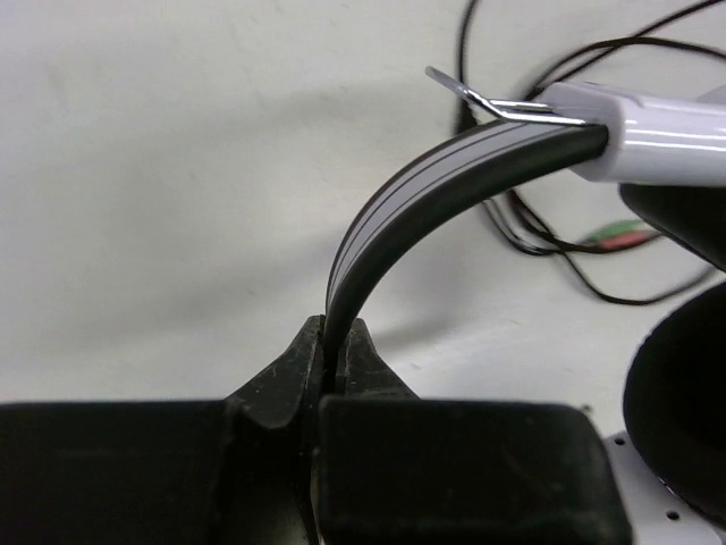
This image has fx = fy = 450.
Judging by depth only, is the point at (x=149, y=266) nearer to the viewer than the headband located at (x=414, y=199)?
No.
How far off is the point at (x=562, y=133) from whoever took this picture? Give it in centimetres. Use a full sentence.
Along the camera's viewing axis, the point at (x=562, y=133) is 9.2 cm out.
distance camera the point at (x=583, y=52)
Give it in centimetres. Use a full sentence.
Looking through the camera, the point at (x=583, y=52) is about 32.4 cm away.
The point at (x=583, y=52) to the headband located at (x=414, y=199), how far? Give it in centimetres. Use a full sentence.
The estimated distance from the headband located at (x=414, y=199) to the point at (x=583, y=52) is 30.8 cm.
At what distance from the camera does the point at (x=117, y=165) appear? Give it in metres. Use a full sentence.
The camera is separated from the point at (x=117, y=165) by 0.266 m.
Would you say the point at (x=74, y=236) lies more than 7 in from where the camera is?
Yes.
